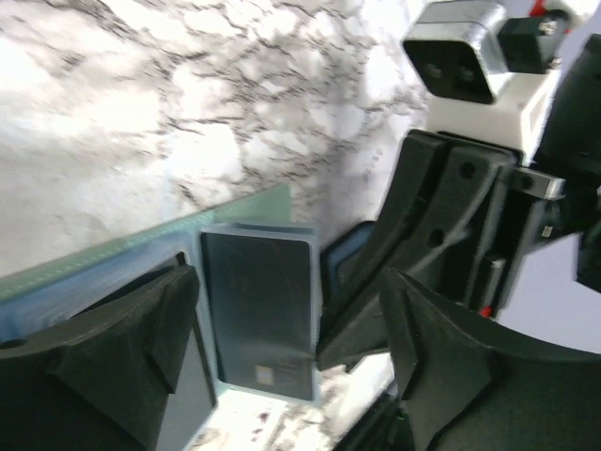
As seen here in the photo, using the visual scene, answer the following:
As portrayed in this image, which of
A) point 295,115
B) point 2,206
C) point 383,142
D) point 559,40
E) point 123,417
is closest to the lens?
point 123,417

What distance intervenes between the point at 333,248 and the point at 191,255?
0.133 meters

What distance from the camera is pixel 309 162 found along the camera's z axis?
238mm

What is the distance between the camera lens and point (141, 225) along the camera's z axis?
148 millimetres

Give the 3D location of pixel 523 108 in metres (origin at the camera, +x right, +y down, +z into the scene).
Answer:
(0.095, -0.053, 0.158)

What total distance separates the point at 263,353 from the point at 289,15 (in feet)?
0.586

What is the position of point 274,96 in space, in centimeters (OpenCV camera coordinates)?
(-1.6, -7.3, 20.1)

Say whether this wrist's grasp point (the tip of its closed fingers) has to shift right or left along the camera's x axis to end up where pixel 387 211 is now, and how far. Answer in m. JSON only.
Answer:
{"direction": "right", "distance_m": 0.050}

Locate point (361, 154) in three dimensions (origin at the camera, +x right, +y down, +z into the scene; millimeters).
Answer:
(46, -61, 295)

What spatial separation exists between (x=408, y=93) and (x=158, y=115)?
0.280 meters

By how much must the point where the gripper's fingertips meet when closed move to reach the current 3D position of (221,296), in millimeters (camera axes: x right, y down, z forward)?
(-31, 12, 19)

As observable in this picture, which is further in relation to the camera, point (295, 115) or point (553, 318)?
point (553, 318)

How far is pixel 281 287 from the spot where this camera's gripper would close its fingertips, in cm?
1.2

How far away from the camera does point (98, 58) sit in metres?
0.125

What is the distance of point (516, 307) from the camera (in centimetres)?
63.6

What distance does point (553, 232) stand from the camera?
211 mm

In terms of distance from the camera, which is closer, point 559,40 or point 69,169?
point 69,169

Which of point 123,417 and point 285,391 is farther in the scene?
point 285,391

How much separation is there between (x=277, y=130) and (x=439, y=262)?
11.3cm

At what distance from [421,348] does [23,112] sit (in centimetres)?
13.4

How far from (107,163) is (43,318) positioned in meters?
0.056

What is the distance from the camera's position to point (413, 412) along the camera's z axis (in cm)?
10.1

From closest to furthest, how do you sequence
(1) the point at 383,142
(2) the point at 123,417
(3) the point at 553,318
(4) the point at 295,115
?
(2) the point at 123,417
(4) the point at 295,115
(1) the point at 383,142
(3) the point at 553,318

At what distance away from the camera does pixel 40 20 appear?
11.0 cm

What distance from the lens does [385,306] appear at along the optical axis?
0.447 ft

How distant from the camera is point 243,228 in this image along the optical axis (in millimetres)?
161

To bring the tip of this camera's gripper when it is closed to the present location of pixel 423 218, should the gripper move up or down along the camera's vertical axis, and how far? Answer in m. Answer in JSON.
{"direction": "up", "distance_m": 0.024}
